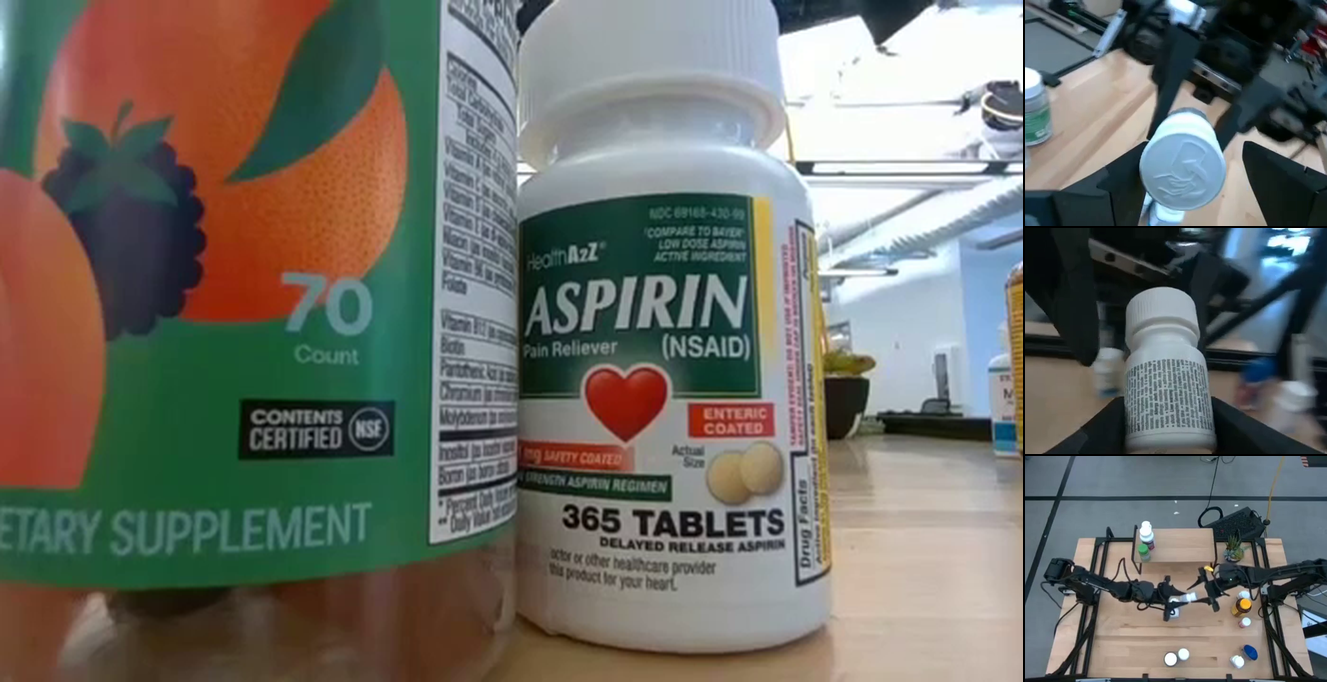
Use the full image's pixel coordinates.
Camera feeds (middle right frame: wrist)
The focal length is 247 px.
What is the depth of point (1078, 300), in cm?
10.0
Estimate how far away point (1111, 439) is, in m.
0.07
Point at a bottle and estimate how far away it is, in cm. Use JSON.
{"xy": [1167, 392], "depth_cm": 8.6}
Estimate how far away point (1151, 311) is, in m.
0.10
